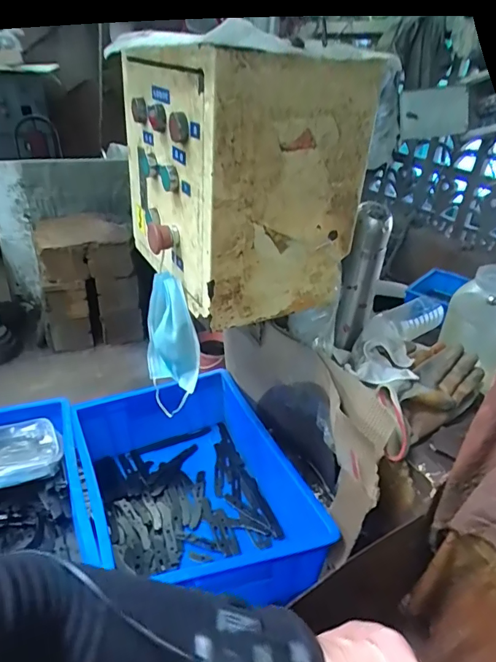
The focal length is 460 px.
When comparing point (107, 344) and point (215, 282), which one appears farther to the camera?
point (107, 344)

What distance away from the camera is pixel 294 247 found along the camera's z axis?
1.758 feet

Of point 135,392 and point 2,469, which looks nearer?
point 2,469

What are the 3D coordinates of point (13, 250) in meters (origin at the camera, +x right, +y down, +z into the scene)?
(-1.144, -0.393, 2.223)

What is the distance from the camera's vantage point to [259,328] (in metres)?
0.725

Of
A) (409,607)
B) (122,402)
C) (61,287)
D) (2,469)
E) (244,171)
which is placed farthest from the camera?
(61,287)

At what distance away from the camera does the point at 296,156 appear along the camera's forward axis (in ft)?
1.598

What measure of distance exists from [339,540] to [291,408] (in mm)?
213

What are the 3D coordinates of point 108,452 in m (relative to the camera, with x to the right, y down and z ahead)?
(-0.268, 0.233, 0.876)

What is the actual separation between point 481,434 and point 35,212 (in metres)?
2.435

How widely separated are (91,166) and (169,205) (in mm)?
1834

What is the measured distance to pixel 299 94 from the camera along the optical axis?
46.7cm

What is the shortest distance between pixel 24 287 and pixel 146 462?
1858 mm

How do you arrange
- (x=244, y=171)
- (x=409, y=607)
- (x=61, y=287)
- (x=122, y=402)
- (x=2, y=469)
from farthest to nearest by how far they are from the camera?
1. (x=61, y=287)
2. (x=122, y=402)
3. (x=2, y=469)
4. (x=409, y=607)
5. (x=244, y=171)

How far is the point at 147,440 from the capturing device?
904 millimetres

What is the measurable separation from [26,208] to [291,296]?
2.221 metres

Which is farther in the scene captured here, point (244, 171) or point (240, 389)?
point (240, 389)

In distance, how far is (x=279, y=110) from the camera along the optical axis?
1.495 feet

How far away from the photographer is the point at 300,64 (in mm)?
437

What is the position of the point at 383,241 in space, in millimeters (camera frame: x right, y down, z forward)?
(197, -130, 664)

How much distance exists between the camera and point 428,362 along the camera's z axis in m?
0.645

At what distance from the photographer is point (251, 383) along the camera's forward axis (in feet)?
2.771

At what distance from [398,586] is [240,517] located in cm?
28.3
